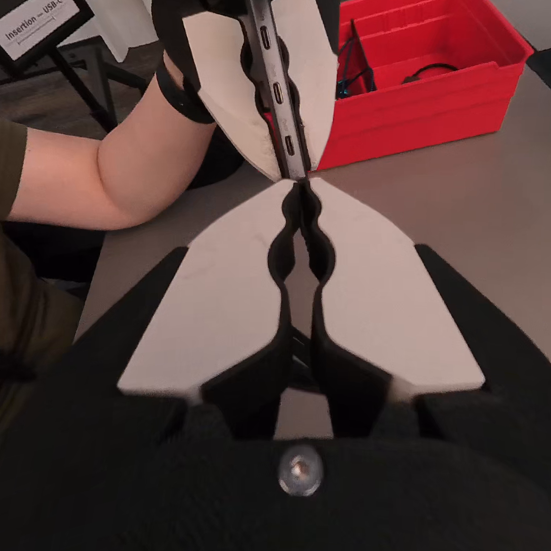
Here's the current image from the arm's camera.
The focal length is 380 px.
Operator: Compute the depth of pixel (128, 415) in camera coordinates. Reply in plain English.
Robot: Its depth is about 2.7 inches.
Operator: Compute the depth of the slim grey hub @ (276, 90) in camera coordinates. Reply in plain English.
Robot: Its depth is about 5.6 inches.
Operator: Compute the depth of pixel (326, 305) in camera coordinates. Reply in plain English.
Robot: Its depth is about 3.2 inches.
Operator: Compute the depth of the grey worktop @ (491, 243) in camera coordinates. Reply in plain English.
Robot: Its depth is about 13.4 inches.
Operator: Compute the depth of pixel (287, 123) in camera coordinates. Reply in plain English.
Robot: Its depth is about 5.8 inches.
